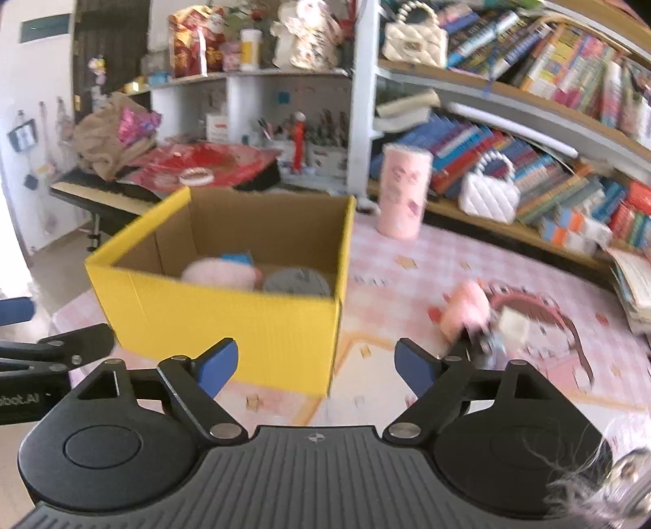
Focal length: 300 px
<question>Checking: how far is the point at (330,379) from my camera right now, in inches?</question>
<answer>10.2 in</answer>
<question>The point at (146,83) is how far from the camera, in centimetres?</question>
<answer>92.9 cm</answer>
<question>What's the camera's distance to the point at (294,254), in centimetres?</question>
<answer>42.9 cm</answer>
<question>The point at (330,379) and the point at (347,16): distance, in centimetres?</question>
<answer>76.5 cm</answer>
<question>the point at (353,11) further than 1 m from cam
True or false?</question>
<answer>False</answer>
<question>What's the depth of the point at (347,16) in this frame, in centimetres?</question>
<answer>53.9 cm</answer>
